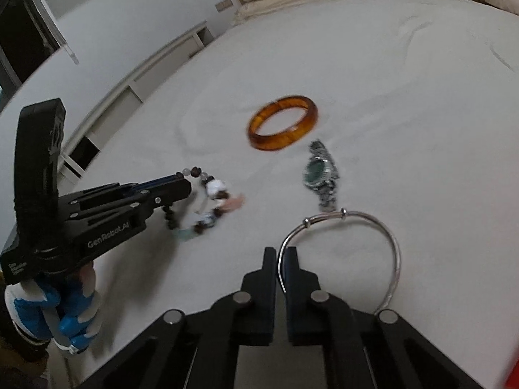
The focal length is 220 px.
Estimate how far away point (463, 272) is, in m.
0.086
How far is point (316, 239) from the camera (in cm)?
13.4
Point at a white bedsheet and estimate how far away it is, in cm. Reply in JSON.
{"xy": [438, 96], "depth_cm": 16.2}
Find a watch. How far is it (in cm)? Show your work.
Position in the image: (320, 172)
Opposite edges: (303, 173), (339, 177)
Apparent size = √((339 - 303)² + (177 - 173)²) = 36 px
True size ≈ 2.7 cm
Depth = focal length × true size / apparent size = 220 × 2.7 / 36 = 16.5 cm
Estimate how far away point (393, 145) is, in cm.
15.2
